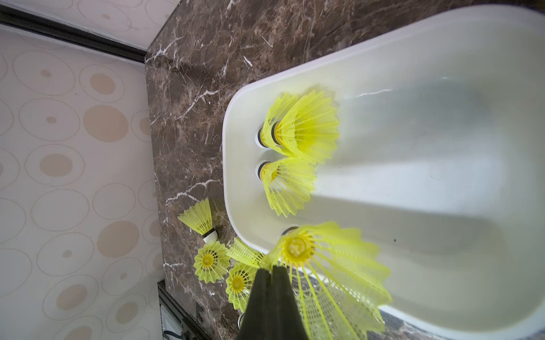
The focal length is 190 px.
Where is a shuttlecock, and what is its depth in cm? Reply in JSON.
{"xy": [196, 216], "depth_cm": 35.5}
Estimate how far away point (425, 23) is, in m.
0.100
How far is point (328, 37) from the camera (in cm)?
20.4
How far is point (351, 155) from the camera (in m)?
0.193
